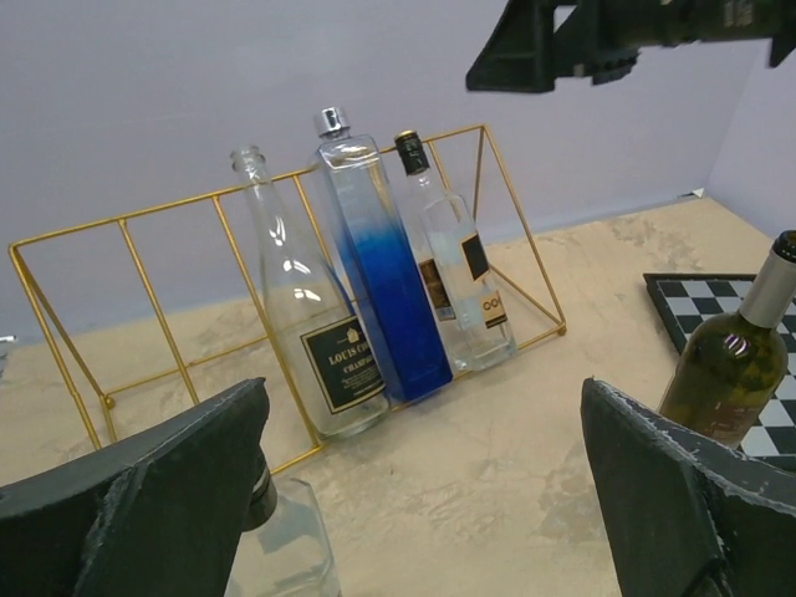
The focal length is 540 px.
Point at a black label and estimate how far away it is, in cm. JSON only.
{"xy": [336, 345], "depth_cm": 50.4}
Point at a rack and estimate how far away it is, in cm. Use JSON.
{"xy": [31, 286], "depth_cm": 46.6}
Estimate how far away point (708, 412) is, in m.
0.43
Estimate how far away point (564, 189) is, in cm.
88.5
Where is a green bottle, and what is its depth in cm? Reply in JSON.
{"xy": [731, 370], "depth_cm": 40.5}
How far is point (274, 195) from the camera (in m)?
0.53
